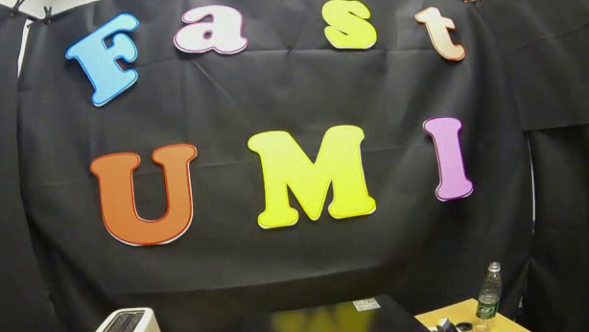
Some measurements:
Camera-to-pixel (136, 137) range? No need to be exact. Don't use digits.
Seventy-two centimetres.

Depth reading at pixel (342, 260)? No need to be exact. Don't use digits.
Seventy-four centimetres.

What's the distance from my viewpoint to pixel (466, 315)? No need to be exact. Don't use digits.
Sixty-four centimetres.

